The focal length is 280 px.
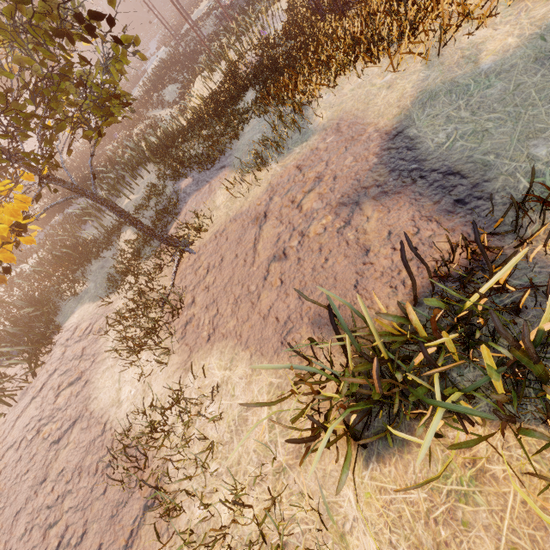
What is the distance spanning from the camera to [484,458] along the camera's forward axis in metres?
2.34

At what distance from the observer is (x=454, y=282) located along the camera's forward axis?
3.08m

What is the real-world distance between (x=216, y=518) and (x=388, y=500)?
2.18 metres

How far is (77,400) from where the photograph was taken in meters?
6.16

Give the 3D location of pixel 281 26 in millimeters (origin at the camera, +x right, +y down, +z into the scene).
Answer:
(340, -13132, 14516)

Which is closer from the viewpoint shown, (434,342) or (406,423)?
(434,342)

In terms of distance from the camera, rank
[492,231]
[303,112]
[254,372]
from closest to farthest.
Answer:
1. [492,231]
2. [254,372]
3. [303,112]

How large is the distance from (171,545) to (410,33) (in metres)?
9.48

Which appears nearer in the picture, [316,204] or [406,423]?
[406,423]

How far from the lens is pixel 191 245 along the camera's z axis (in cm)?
718

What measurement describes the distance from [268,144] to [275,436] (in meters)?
6.42

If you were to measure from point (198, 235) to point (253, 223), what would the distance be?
6.62 ft

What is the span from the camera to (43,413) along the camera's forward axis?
633cm

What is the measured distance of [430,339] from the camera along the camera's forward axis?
2643mm

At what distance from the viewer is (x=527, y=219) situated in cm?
291

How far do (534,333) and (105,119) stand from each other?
6.74 meters

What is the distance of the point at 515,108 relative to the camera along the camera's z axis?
351cm

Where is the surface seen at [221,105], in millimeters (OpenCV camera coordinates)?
(-2536, -8014, 12984)

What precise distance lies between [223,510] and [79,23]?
21.5 ft

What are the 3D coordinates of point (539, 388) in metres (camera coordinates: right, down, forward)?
(2.24, 0.96, 2.33)

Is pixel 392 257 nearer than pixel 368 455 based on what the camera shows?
No

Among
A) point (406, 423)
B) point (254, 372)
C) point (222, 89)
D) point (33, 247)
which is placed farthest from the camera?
point (33, 247)

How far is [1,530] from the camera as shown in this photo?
4.82m
